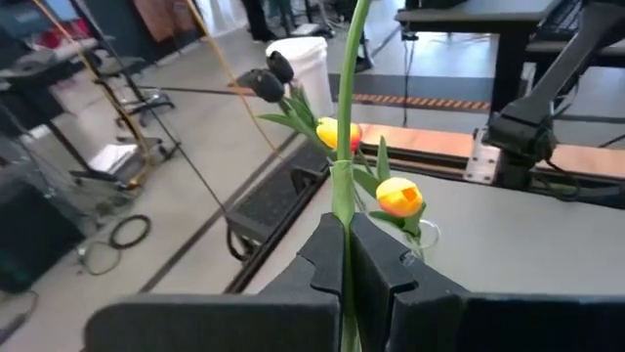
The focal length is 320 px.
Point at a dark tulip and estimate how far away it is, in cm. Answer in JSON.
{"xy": [278, 65], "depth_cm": 43.3}
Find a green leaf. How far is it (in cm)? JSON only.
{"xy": [383, 154], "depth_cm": 34.8}
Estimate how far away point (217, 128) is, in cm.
289.8
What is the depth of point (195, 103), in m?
3.458
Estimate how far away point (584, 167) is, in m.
0.572
